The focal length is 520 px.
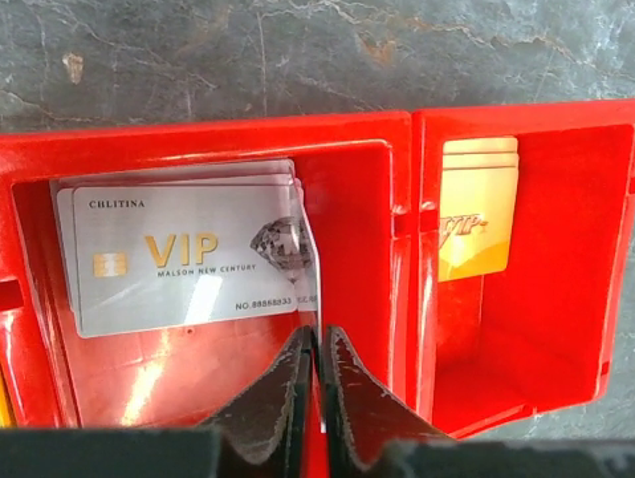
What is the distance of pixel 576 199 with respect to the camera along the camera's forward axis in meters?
0.239

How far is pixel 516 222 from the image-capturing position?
27.0cm

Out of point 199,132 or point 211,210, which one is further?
point 211,210

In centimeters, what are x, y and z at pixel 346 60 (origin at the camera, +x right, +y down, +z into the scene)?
(1.3, -7.8, 23.1)

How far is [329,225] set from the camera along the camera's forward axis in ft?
0.649

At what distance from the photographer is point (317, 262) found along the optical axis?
0.667 ft

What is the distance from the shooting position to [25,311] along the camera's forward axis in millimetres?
121

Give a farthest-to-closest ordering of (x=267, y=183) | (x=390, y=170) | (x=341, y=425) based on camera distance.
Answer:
(x=267, y=183) > (x=390, y=170) > (x=341, y=425)

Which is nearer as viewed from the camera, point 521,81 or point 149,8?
point 149,8

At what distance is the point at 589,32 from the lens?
0.971 ft

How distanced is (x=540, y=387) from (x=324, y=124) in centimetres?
20.5

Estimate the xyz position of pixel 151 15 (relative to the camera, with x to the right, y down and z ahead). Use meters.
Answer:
(-0.060, -0.080, 0.191)

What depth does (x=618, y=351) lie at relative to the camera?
0.392 meters

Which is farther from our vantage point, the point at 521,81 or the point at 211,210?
the point at 521,81

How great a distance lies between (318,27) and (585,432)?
0.368 meters

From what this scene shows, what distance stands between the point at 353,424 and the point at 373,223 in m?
0.100

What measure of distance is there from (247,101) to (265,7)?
0.121ft

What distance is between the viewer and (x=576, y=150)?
0.774 feet

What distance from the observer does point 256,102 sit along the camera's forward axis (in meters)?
0.216

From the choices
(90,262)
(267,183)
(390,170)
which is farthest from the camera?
(267,183)

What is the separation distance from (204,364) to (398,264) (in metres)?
0.108

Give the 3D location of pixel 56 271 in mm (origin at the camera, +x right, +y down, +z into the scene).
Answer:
(-92, 12, 183)
